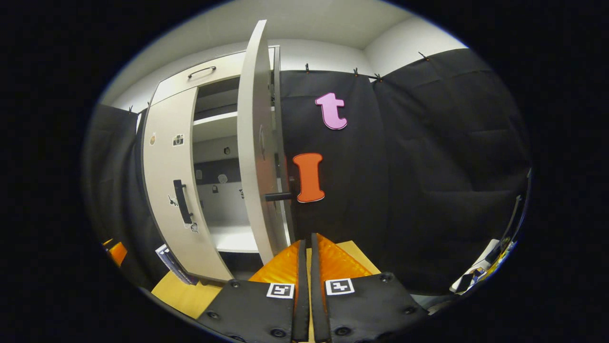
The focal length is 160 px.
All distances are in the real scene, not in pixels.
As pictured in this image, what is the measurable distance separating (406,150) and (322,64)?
1.006 metres

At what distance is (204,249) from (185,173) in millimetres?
214

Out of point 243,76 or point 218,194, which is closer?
point 243,76

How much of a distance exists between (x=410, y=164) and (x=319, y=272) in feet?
3.536

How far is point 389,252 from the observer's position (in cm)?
99.3

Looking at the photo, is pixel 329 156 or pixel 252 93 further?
pixel 329 156

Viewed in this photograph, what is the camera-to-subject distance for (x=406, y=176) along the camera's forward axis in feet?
2.980

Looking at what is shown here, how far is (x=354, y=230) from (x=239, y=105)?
3.733 ft

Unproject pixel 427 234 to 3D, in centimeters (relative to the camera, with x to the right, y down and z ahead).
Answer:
(81.8, 44.9, 69.5)

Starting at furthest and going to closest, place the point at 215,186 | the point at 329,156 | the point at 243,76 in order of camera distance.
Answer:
the point at 329,156
the point at 215,186
the point at 243,76

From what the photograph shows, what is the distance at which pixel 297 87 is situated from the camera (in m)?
0.860

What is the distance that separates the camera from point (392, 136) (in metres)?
0.979

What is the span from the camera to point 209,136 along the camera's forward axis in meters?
0.559

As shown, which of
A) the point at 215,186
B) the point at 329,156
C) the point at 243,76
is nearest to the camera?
the point at 243,76

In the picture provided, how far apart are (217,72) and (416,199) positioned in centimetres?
126.3

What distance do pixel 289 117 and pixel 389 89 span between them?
86.1cm

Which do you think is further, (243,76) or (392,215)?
(392,215)

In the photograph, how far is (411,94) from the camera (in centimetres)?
72.6

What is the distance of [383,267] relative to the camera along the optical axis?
101.3 cm

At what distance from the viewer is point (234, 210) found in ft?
2.435

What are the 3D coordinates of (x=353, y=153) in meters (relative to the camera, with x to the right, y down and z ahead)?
(0.327, -0.166, 0.988)

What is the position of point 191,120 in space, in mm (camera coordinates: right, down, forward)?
(-272, -147, 266)

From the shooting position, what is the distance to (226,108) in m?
0.656
